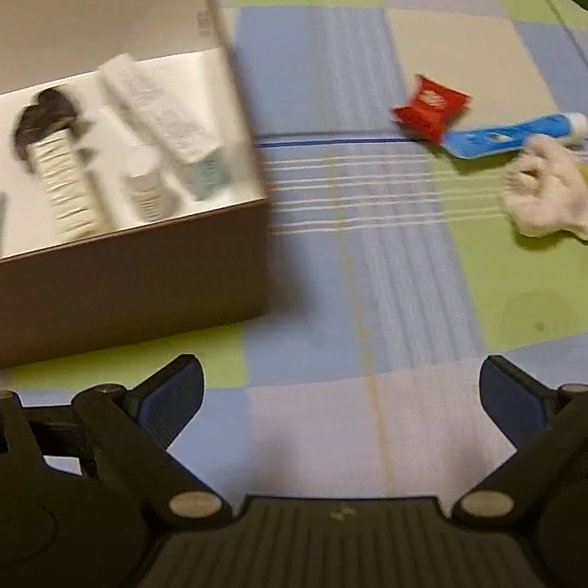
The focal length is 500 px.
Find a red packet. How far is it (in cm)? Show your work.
Pixel: (432, 105)
Edges: (412, 94), (454, 123)
Apparent size = sqrt((454 - 412)**2 + (123 - 94)**2) = 51 px
Actual size ~ 4.0 cm
Depth = focal length * actual size / apparent size = 500 * 4.0 / 51 = 39.2 cm
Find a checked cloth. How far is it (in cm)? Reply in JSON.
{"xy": [408, 285], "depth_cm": 31.5}
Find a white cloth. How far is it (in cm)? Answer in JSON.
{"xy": [547, 196], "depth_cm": 31.2}
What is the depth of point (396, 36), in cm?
44.1
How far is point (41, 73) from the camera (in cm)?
34.2
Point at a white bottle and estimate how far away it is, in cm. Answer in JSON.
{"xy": [146, 191], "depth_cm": 28.1}
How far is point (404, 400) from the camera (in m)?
0.28
